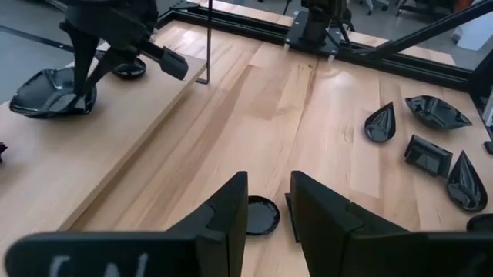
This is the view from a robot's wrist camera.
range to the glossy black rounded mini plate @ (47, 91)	320 millimeters
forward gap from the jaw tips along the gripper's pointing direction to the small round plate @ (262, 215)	153 millimeters
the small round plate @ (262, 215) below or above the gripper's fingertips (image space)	below
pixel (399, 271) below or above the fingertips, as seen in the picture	below
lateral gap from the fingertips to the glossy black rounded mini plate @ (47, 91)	272 millimeters left
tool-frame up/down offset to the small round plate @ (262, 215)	131 millimeters down
